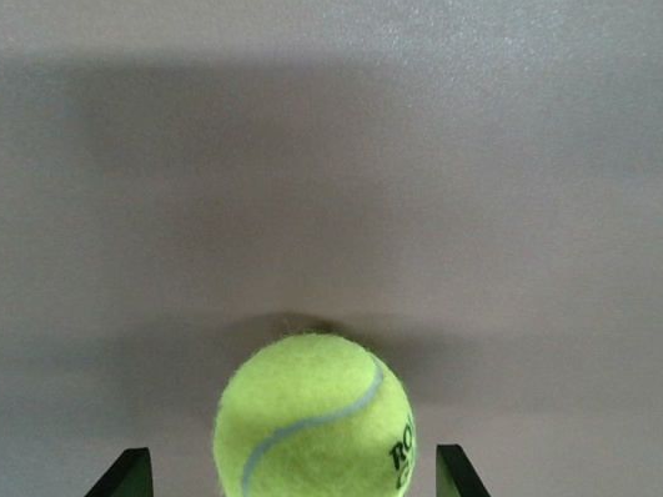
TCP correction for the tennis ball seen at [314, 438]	right 0.3 in / up 0.7 in
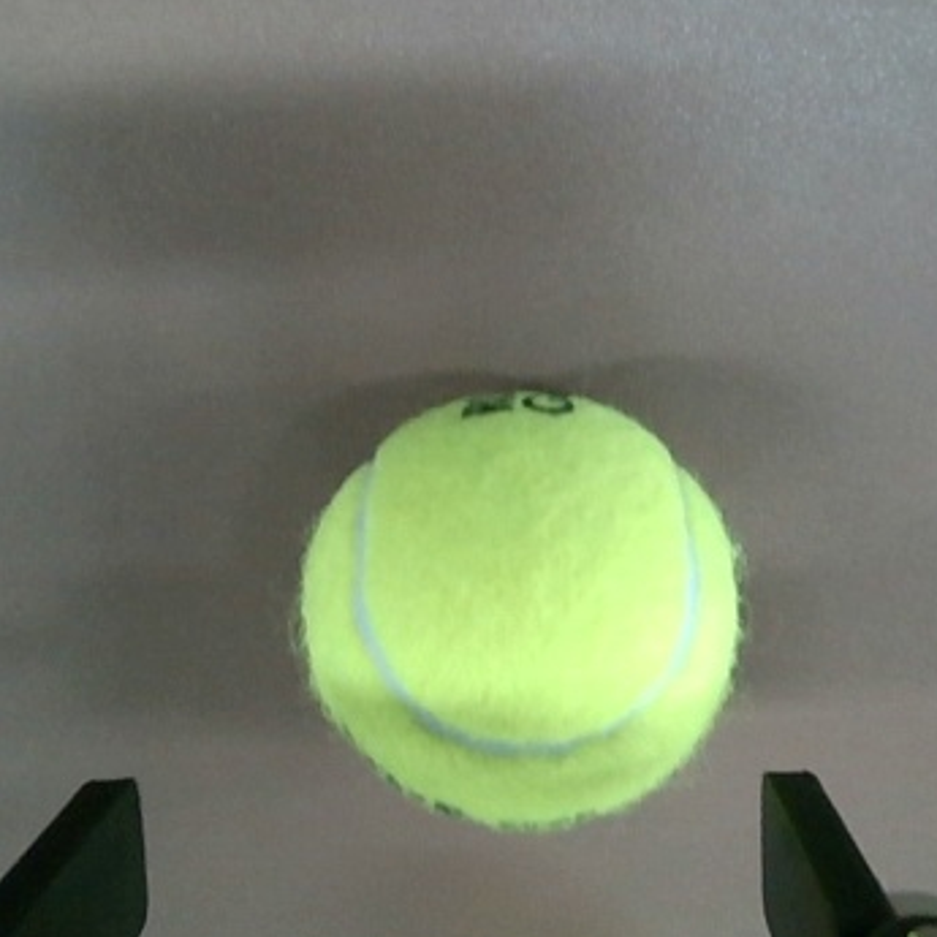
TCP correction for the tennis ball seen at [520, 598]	right 0.4 in / up 1.4 in
